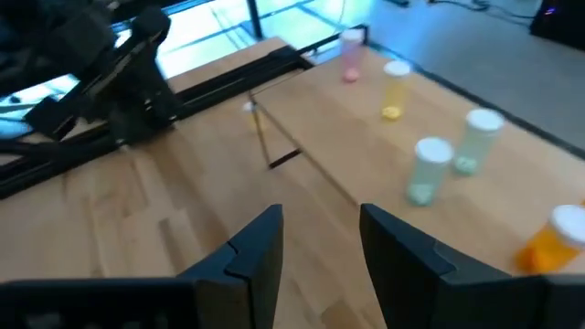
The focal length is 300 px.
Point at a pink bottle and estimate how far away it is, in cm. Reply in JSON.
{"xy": [352, 36], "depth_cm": 35.4}
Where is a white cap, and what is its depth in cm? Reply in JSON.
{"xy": [433, 149], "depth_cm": 22.4}
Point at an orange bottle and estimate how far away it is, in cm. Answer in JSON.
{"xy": [555, 245], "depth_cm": 18.6}
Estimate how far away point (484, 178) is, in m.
0.274
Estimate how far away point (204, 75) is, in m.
0.716
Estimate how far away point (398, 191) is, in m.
0.275
